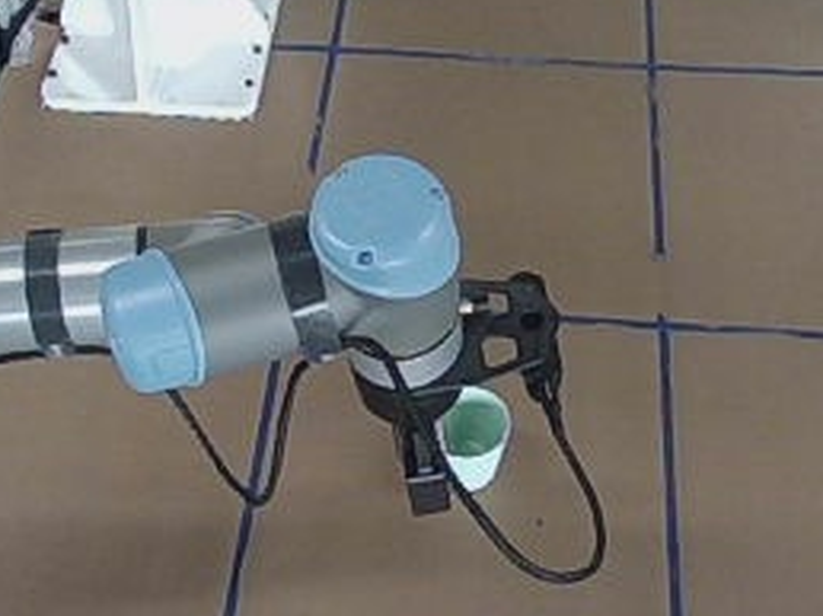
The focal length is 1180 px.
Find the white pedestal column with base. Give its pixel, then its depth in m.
(161, 20), 1.383 m
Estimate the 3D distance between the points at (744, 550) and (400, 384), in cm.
50.9
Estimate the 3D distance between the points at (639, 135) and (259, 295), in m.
0.87
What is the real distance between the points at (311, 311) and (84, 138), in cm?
87.8
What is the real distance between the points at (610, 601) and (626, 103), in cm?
64.8
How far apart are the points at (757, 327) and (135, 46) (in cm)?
77.9
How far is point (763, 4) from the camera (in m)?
1.54
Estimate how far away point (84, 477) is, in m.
1.13
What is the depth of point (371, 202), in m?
0.61
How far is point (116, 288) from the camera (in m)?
0.62
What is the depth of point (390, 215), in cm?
60.9
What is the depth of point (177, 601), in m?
1.06
